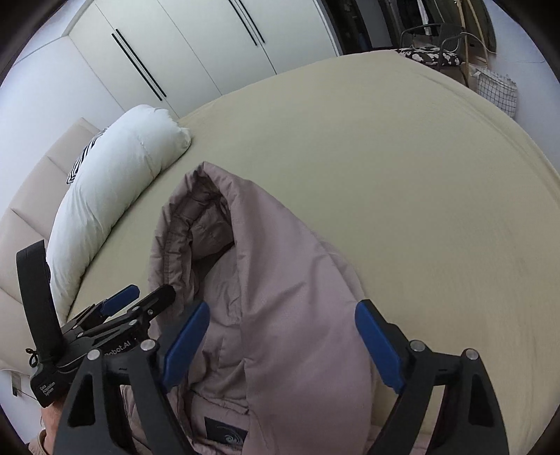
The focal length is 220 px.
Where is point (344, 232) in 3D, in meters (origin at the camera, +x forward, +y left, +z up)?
(0.232, -0.075, 0.013)

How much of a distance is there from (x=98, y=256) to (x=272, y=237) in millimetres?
703

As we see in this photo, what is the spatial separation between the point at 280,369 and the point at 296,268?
0.075m

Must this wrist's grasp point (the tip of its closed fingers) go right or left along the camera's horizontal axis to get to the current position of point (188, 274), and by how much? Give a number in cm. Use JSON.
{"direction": "left", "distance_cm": 9.3}

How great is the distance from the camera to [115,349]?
0.124 meters

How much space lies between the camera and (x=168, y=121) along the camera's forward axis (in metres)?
0.514

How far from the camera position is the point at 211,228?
22.0cm

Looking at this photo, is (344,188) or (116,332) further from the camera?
(344,188)

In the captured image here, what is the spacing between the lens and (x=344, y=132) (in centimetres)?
33.0

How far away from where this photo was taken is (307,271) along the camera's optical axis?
6.16 inches

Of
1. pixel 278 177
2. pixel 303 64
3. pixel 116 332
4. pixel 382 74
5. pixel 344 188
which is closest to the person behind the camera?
pixel 116 332

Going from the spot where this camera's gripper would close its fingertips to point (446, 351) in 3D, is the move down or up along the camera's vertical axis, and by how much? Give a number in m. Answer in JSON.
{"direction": "down", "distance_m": 0.055}

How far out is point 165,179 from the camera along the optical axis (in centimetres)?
54.7

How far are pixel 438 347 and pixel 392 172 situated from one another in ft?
0.712

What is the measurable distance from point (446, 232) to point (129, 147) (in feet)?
2.388

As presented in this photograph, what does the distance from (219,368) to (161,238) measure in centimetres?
13.8

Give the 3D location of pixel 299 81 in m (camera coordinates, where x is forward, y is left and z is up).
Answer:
(0.605, -0.078, 0.587)

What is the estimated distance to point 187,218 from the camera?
199mm

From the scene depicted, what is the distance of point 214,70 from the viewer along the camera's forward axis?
1.261m

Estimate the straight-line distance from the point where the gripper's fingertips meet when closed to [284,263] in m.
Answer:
0.037

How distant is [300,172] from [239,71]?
1644mm

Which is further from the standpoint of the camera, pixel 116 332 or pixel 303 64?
pixel 303 64

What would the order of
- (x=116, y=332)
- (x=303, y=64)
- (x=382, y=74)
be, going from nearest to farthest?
(x=116, y=332)
(x=382, y=74)
(x=303, y=64)

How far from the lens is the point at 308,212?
0.883 feet

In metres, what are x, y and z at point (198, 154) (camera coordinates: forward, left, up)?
(0.539, 0.223, 0.255)

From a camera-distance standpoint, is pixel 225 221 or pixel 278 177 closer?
pixel 225 221

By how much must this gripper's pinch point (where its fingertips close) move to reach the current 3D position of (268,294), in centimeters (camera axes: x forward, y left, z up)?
(1.8, 0.7, 0.2)
